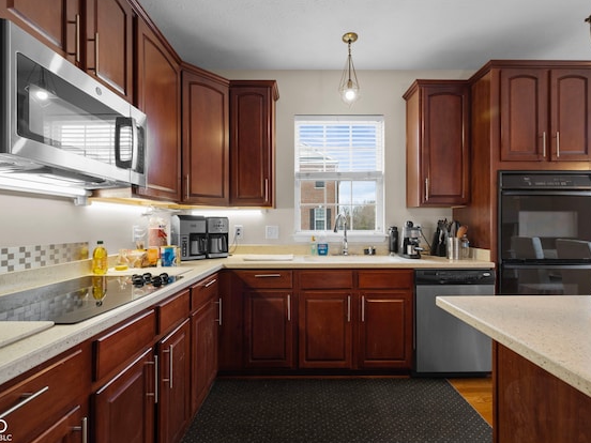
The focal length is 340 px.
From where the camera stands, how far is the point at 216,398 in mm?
2269

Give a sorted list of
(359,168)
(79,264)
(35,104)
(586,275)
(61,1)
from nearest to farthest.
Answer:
1. (35,104)
2. (61,1)
3. (79,264)
4. (586,275)
5. (359,168)

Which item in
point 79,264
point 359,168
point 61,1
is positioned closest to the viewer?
point 61,1

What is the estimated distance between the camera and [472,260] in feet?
8.69

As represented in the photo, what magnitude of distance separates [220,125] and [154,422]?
2083 mm

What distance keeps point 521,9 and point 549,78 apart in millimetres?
575

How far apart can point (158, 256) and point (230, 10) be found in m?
1.77

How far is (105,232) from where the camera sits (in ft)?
7.26

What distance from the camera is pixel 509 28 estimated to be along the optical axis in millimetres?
2484

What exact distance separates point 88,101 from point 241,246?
6.28 ft

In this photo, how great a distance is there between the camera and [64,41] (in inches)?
53.9

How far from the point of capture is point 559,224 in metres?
2.44

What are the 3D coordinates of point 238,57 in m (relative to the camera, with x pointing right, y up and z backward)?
(-0.50, 1.44, -2.95)

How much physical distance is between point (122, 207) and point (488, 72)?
2.90 meters

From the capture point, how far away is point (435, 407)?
2.13 m

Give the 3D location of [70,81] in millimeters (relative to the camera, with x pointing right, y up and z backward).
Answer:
(-854, 530, -1299)

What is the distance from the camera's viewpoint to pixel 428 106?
280 cm

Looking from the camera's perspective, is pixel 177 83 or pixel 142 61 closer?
pixel 142 61

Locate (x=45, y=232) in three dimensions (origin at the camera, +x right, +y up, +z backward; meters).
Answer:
(-1.25, -0.06, -1.73)

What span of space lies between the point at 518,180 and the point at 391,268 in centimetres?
116

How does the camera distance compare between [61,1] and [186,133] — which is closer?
[61,1]

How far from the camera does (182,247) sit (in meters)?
2.60

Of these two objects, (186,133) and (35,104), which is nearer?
(35,104)
